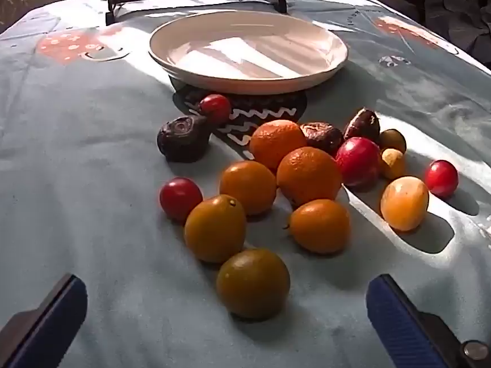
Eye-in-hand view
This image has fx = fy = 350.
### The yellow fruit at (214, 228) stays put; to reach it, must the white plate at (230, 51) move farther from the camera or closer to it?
closer

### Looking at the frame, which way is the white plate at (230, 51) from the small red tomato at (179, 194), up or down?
up

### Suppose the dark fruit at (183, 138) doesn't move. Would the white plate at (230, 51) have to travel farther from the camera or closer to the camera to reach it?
closer

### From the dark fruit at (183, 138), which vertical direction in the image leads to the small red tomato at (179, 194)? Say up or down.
down

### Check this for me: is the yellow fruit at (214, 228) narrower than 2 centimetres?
Nope.

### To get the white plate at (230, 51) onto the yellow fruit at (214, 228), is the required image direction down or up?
down

